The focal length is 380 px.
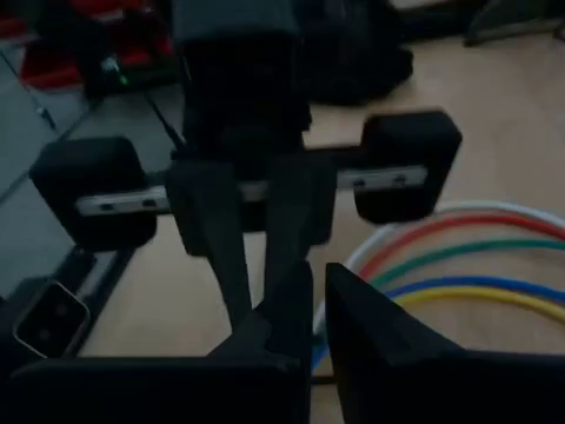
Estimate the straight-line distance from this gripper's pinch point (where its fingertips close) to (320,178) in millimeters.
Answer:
67

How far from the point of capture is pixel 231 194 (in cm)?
16.3

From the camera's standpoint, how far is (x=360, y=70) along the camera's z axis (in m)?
0.406

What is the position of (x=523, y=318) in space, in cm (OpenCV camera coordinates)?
(13.4, 5.9, 21.3)

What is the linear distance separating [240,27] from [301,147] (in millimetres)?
65

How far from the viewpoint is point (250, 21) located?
0.478 ft

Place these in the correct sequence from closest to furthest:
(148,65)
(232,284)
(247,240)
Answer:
(232,284), (247,240), (148,65)

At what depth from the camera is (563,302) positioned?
0.702 ft

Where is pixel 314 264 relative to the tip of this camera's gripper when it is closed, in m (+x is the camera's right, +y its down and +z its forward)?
(0.014, 0.019, 0.168)

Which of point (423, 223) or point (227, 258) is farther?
point (423, 223)

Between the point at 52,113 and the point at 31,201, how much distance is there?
118.3 cm

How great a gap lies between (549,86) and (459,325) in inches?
10.58

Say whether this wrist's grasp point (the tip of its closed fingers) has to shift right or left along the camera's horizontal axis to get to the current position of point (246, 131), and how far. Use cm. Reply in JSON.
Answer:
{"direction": "left", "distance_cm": 2.7}

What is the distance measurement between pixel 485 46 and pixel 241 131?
1.267ft

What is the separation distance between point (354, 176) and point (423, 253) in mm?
112

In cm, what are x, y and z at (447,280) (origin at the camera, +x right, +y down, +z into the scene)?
(10.3, 4.3, 23.9)

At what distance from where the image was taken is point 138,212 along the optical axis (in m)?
0.185

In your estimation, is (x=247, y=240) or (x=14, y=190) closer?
(x=247, y=240)

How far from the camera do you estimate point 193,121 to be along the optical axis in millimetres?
186

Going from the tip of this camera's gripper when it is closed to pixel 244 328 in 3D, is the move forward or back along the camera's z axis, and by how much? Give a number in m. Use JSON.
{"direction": "back", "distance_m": 0.042}

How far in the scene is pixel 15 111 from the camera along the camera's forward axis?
3.207 m

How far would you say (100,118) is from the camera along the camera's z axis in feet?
8.656

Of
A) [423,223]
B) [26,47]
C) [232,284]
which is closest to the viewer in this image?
[232,284]

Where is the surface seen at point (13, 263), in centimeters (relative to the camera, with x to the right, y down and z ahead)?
(-119.0, 22.7, 166.7)

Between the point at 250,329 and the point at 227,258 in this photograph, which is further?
the point at 227,258

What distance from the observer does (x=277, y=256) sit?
155 mm

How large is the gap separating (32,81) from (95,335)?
2754 millimetres
